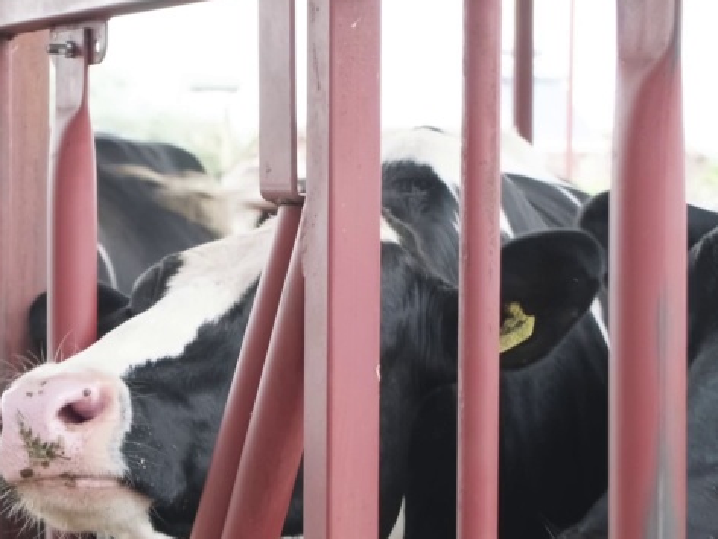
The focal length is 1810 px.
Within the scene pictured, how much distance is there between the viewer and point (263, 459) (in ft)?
6.30

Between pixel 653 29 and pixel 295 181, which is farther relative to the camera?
pixel 295 181

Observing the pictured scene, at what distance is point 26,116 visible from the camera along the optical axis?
258cm

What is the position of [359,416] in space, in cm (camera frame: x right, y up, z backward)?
(0, -15, -182)

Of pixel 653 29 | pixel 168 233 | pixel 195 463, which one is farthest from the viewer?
pixel 168 233

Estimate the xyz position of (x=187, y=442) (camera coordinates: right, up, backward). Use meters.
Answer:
(-0.21, -0.21, -2.24)

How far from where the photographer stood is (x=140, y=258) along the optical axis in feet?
16.2

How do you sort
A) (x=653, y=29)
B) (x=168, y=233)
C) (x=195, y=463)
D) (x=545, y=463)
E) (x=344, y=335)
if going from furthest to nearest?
(x=168, y=233) → (x=545, y=463) → (x=195, y=463) → (x=344, y=335) → (x=653, y=29)

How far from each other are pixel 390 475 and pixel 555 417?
21.2 inches

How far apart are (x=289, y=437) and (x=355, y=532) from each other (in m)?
0.14

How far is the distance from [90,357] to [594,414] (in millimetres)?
1053

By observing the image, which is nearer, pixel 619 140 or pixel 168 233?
pixel 619 140

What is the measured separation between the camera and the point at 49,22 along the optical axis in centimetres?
232

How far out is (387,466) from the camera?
2.44 meters

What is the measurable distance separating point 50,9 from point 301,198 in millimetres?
575

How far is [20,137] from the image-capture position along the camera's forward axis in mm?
2575

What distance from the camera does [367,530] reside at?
6.01 ft

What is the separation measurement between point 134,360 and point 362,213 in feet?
1.73

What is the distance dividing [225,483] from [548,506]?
0.99 m

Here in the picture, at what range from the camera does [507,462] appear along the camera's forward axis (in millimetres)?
2863

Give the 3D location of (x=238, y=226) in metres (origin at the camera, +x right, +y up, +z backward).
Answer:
(-0.28, 0.10, -4.24)

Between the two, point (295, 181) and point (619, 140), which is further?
point (295, 181)

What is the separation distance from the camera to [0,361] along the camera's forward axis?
2544 millimetres
